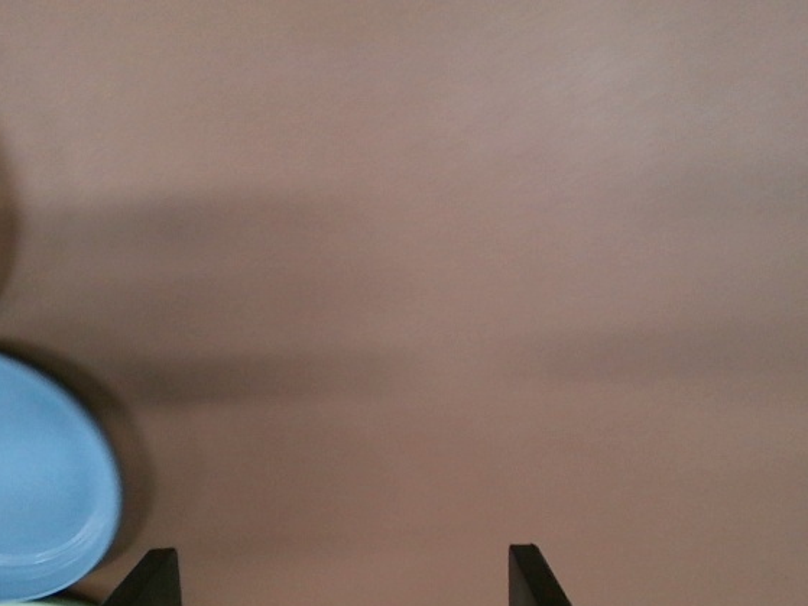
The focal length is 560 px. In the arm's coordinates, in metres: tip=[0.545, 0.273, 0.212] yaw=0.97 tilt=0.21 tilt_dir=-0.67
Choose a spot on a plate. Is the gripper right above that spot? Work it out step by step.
Plate: at (19, 480)
Where the gripper would land: (367, 335)
Error right in the picture ≈ -0.251 m
Error up in the picture ≈ -0.103 m
Picture right, in the arm's axes = (cos(yaw), sin(yaw)) = (cos(0.97), sin(0.97)) = (0.565, 0.825)
Picture up, in the arm's axes = (-sin(yaw), cos(yaw)) = (-0.825, 0.565)
Move = error right · picture right + error up · picture up = -0.251 · (0.565, 0.825) + (-0.103) · (-0.825, 0.565) = (-0.057, -0.265) m
Target = tip + move = (0.545, 0.273) + (-0.057, -0.265) = (0.488, 0.008) m
Length of the move = √((-0.057)² + (-0.265)²) = 0.271 m
Lined up (within 0.02 m)? 0.271 ≥ 0.02, so no
